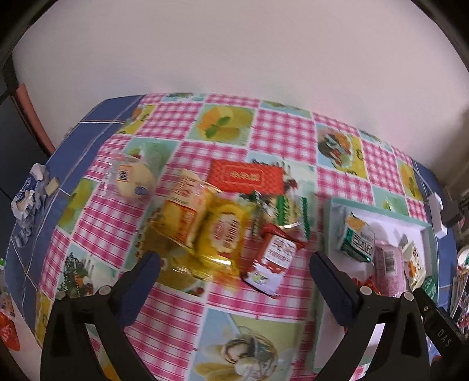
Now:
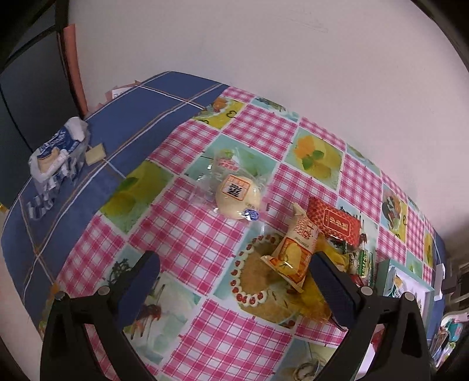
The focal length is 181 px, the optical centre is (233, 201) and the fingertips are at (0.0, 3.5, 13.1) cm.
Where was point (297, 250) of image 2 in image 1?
[176, 209]
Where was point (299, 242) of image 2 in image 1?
[178, 201]
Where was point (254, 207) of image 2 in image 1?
[141, 184]
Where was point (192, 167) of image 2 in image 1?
[110, 171]
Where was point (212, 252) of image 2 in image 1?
[122, 231]
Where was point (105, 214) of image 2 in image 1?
[59, 226]
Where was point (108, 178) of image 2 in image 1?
[60, 200]
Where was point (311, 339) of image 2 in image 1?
[233, 309]
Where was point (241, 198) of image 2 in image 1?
[129, 180]
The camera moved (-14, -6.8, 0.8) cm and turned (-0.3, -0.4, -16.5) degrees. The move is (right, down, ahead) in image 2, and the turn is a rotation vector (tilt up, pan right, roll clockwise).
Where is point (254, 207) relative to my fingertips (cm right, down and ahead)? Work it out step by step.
In image 1: (141, 184)
Lens distortion: too large to triangulate
Depth ≈ 22.0 cm
Right of the camera = (x - centre x) × depth / focal length = (254 - 233) × 22.0 / 181 = 2.6 cm
Down from the camera = (y - centre y) × depth / focal length = (207 - 201) × 22.0 / 181 = 0.7 cm
Offset = (right, down, depth) - fingertips = (2.6, 0.7, 22.0) - (0.0, 3.5, 13.1) = (2.6, -2.8, 8.9) cm
Between the fingers? no
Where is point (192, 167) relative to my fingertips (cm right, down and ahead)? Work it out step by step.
In image 1: (110, 171)
Lens distortion: too large to triangulate
Depth ≈ 27.2 cm
Right of the camera ≈ -6.4 cm
Down from the camera ≈ -5.3 cm
Offset = (right, down, depth) - fingertips = (-6.4, -5.3, 27.2) - (0.0, 3.5, 13.1) = (-6.4, -8.8, 14.1) cm
Between the fingers? no
